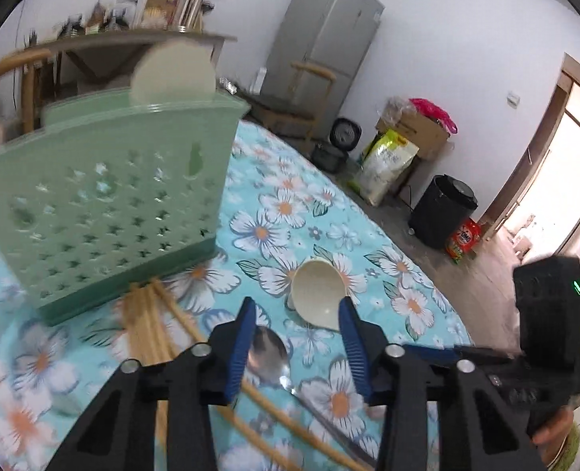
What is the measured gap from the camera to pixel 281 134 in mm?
2052

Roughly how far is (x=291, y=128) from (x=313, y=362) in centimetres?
216.4

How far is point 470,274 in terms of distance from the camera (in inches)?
58.59

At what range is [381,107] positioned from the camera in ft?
5.266

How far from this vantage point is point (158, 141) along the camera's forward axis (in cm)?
11.6

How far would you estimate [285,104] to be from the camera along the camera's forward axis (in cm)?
134.6

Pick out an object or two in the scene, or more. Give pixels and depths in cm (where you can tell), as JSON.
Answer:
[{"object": "wooden chair", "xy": [12, 61]}, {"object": "green perforated utensil basket", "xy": [106, 212], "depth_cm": 11.6}, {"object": "metal spoon", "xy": [268, 356], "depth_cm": 16.5}, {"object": "cream utensil", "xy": [172, 75], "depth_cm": 12.7}, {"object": "cream plastic ladle", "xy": [317, 296], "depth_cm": 21.1}, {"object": "black bin", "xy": [442, 210], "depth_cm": 137.4}]

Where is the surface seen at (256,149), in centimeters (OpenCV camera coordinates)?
(-5.8, -14.9, 40.4)

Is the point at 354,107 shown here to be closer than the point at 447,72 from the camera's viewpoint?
No

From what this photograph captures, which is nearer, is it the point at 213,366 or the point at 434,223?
the point at 213,366

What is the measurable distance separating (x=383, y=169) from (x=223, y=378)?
64.81 inches

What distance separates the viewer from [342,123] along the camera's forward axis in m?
1.739

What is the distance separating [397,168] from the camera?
1.472 m

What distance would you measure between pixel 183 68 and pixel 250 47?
91.14 inches

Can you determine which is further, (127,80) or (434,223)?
(434,223)

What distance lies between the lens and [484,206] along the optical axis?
4.803 ft

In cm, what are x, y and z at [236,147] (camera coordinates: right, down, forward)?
(-8.9, -14.6, 38.5)

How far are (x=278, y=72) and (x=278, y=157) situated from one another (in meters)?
1.970
